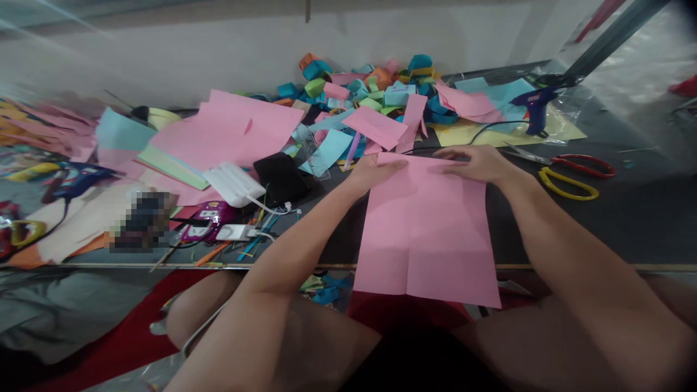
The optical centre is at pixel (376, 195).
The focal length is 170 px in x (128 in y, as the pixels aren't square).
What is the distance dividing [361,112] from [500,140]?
1.049 ft

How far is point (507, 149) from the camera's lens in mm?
366

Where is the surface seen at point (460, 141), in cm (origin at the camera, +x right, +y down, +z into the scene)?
(19.0, -16.3, 39.3)

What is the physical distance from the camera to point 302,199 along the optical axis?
357mm

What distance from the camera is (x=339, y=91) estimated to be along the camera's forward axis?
397 mm

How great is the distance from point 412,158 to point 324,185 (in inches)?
7.90

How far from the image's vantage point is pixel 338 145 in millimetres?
402

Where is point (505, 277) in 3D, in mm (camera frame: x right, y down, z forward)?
(469, 395, 633)

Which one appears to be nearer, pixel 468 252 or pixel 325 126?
pixel 468 252

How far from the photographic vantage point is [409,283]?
262mm

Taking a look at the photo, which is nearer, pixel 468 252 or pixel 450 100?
pixel 468 252

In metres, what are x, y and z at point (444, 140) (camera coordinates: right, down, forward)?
(0.156, -0.170, 0.400)

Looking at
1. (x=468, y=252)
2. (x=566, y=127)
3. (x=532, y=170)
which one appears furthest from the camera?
(x=566, y=127)

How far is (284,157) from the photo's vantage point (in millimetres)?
402

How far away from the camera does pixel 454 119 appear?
0.406 meters

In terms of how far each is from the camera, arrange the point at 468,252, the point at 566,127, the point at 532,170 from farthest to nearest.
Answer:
the point at 566,127, the point at 532,170, the point at 468,252

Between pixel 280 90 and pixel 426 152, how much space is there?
0.482m

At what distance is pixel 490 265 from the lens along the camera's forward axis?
0.863 ft

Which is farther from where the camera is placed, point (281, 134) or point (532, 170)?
point (281, 134)

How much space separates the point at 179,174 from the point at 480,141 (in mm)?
715

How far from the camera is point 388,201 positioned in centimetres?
30.0

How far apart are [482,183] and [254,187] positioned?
0.436 metres

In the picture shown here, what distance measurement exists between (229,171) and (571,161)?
0.696 metres
